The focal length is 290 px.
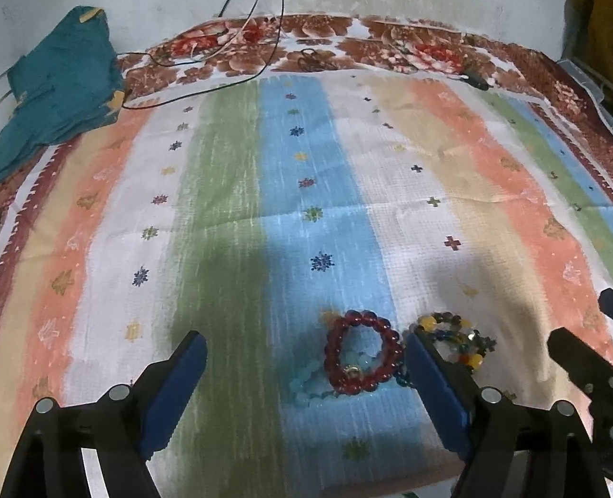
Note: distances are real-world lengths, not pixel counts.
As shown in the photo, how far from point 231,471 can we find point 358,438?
102 millimetres

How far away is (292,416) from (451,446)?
0.533ft

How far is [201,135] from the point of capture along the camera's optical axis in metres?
0.420

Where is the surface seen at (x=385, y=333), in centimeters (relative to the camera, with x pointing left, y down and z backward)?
(-6.9, 7.4, -24.1)

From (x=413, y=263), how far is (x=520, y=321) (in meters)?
0.136

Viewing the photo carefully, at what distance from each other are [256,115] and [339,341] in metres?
0.386

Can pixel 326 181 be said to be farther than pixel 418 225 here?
Yes

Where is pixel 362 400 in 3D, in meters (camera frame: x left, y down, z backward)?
(-0.045, 0.121, -0.209)

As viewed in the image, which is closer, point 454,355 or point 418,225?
point 454,355

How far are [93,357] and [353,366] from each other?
24.8cm

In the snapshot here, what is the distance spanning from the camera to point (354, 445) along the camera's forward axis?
187mm

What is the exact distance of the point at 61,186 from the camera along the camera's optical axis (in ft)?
1.228

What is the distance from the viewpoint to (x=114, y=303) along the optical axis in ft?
0.826

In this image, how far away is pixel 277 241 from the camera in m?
0.301

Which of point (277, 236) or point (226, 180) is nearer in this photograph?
point (277, 236)

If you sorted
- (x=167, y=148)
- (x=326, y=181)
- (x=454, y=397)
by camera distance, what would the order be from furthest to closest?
(x=167, y=148) > (x=326, y=181) > (x=454, y=397)

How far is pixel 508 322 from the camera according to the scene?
0.238m

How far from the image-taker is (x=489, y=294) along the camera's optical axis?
0.842 feet

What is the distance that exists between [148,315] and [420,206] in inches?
12.45

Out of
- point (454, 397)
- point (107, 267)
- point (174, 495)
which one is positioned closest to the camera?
point (454, 397)

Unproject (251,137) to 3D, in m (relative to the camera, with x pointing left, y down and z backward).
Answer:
(0.082, -0.168, -0.412)

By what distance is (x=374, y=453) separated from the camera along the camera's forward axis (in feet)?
0.599

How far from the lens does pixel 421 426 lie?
0.193 meters
